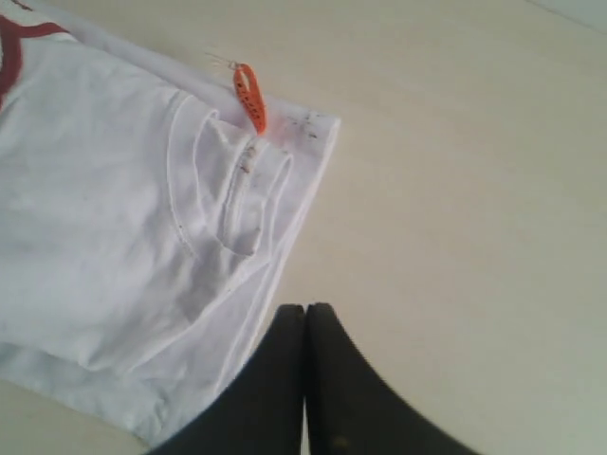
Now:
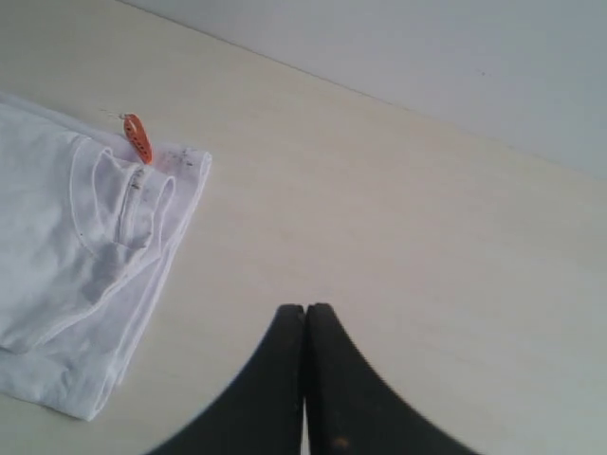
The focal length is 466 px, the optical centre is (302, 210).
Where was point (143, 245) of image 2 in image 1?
[251, 251]
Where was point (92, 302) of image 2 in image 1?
[190, 320]
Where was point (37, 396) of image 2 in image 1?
[129, 425]
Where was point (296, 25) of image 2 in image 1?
out of view
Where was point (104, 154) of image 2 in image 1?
[209, 120]
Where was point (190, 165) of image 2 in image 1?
[313, 137]
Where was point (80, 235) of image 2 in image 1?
[178, 227]
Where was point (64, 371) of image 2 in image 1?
[158, 402]
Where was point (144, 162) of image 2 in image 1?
[256, 130]
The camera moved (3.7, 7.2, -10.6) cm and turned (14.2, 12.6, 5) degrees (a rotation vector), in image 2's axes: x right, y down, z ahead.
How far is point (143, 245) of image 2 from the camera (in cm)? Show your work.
In image 1: (251, 251)
Lens distortion: small
With the camera's turn undone = (251, 251) rotated by (-14.2, -12.6, -5) degrees = (146, 388)
Shift in y = 388 - 245 = 143 px
Pixels from centre = 388 - 210 = 178 px
Depth = (focal length * move down - pixels from centre * move ahead) / shift = (466 * 7.2 - 178 * (-10.6)) / 143 = (3355.2 - (-1886.8)) / 143 = 5242 / 143 = 36.7 cm
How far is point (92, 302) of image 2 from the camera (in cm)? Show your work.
In image 1: (190, 320)
Lens distortion: small
With the camera's turn undone = (190, 320) rotated by (-14.2, -12.6, -5) degrees = (72, 486)
Shift in y = 486 - 302 = 184 px
Pixels from centre = 486 - 210 = 276 px
Depth = (focal length * move down - pixels from centre * move ahead) / shift = (466 * 7.2 - 276 * (-10.6)) / 184 = (3355.2 - (-2925.6)) / 184 = 6280.8 / 184 = 34.1 cm
